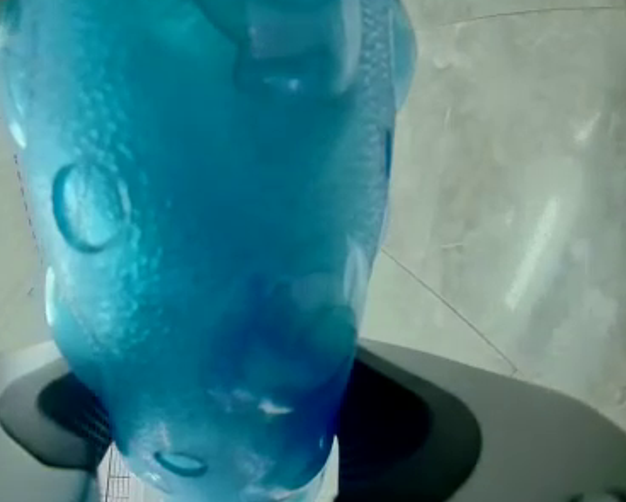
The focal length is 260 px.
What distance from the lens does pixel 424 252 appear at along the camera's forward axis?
440 millimetres

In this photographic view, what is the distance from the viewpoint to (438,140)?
1.266 ft

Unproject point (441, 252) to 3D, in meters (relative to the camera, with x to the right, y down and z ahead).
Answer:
(0.203, 0.006, 0.411)

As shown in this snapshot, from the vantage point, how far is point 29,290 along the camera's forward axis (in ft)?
6.27

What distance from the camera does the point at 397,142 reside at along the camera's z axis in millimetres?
461

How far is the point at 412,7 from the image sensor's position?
344 millimetres

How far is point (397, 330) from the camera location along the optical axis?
1.651 ft

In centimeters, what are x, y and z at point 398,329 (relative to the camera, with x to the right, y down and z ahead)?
(16.5, 14.7, 49.9)

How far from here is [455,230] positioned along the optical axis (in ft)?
1.26

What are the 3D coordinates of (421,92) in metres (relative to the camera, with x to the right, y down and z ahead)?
(0.197, -0.253, 0.391)

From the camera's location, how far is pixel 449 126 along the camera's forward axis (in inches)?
14.22

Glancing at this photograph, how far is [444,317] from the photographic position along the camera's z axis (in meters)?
0.41
